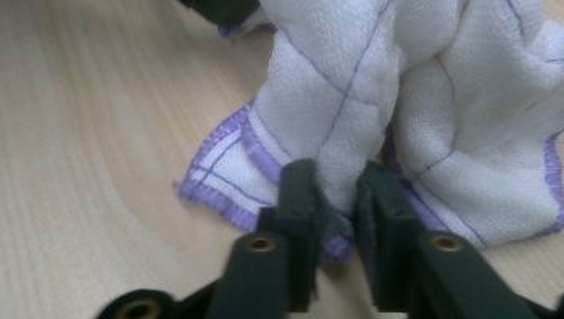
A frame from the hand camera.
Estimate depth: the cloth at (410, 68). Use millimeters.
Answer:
roughly 89 millimeters
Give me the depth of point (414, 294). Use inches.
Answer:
roughly 2.7 inches
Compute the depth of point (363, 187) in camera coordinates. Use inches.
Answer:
roughly 3.4 inches
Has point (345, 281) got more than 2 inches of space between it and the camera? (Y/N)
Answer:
Y
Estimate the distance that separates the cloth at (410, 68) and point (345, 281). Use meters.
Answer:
roughly 0.059 meters
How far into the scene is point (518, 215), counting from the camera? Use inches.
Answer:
roughly 3.4 inches
